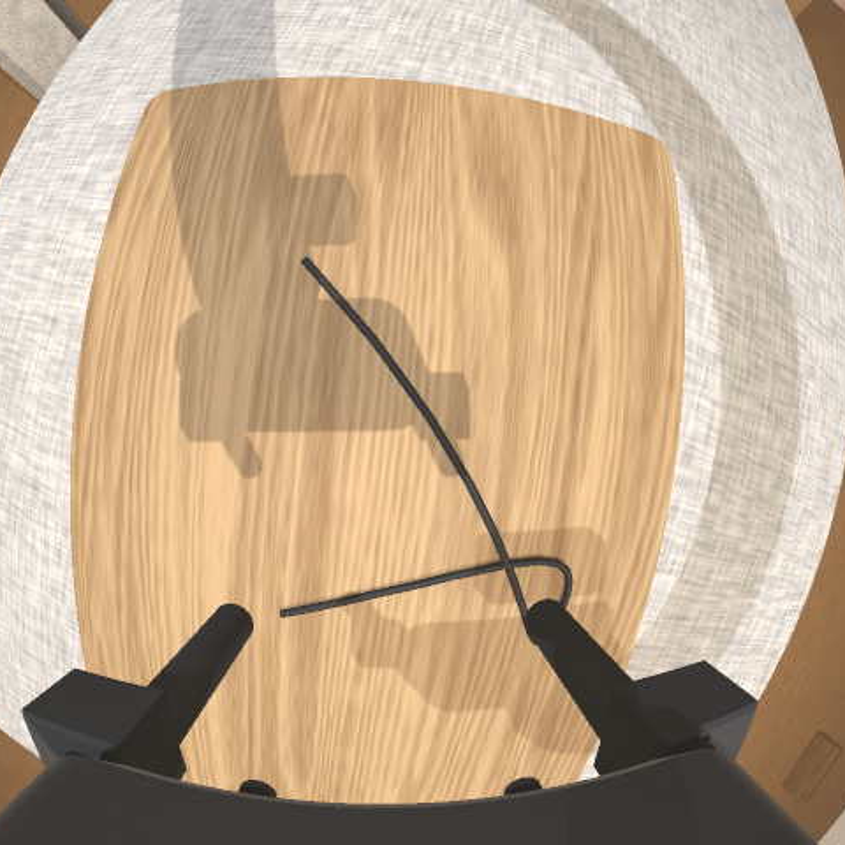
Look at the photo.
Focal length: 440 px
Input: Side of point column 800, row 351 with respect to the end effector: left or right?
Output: The lateral correction needed for point column 800, row 351 is to the right.
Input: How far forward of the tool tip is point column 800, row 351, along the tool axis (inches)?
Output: The gripper's remaining advance to be level with point column 800, row 351 is 3.9 in.
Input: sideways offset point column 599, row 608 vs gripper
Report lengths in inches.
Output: The side offset from the fingertips to point column 599, row 608 works out to 5.0 in to the right.
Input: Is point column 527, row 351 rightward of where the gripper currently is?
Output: yes
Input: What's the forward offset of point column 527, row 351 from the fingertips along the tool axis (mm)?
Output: The approach depth from the fingertips to point column 527, row 351 is about 99 mm.
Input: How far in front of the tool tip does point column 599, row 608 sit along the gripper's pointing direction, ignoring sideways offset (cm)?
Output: The fingertips would come level with point column 599, row 608 after a forward move of 10.1 cm.
